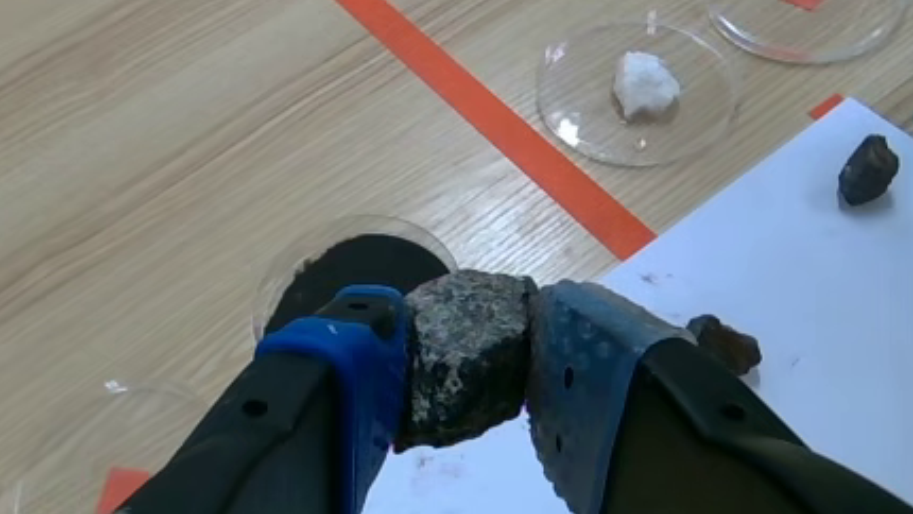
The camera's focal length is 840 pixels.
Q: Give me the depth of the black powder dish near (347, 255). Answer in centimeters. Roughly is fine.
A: ~36 centimeters
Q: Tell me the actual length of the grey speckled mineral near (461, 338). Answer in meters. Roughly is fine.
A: ~0.03 meters
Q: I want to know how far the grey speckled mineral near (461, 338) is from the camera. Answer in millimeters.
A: ~138 millimeters
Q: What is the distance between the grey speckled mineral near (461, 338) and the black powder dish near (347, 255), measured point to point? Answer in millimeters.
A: ~224 millimeters
